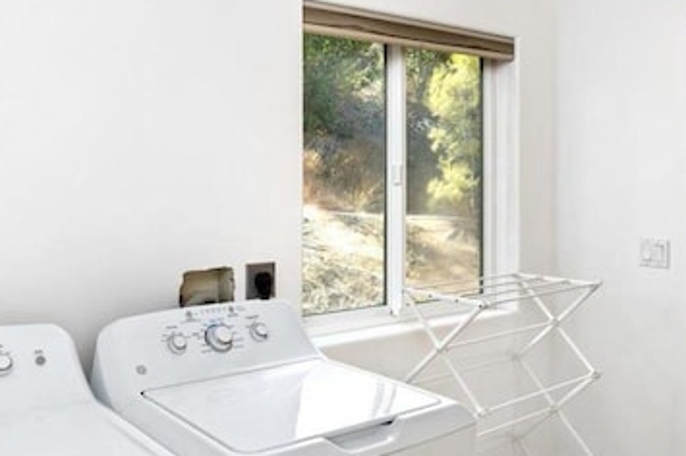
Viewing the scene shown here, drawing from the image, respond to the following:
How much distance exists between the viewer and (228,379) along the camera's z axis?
1731mm

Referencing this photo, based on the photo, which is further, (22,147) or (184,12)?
(184,12)

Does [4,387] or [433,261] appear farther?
[433,261]

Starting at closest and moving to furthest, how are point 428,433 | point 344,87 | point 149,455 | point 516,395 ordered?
point 149,455 < point 428,433 < point 344,87 < point 516,395

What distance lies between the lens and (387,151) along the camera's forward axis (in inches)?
108

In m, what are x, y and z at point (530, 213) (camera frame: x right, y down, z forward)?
(0.80, -0.07, 3.14)

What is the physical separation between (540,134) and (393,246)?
917 mm

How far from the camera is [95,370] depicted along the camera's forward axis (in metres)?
1.65

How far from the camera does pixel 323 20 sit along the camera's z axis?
235 cm

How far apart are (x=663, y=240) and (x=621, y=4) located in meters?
0.98

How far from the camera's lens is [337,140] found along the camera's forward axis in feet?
8.43

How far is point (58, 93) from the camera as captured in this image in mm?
1717

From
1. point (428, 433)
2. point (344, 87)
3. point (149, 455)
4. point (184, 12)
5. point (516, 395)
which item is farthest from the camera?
point (516, 395)

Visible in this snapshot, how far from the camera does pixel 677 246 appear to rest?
113 inches

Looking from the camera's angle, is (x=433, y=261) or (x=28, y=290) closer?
(x=28, y=290)

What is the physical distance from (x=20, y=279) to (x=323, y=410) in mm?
838

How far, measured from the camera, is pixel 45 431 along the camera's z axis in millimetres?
1315

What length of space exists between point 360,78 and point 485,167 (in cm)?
82

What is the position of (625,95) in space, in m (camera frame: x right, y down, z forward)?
(1.14, -0.55, 3.01)

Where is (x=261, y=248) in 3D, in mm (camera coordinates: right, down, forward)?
(-263, 64, 2180)

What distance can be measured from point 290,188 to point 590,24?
167 centimetres

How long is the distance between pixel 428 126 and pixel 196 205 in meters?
1.24

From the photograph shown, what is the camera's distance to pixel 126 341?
5.43ft
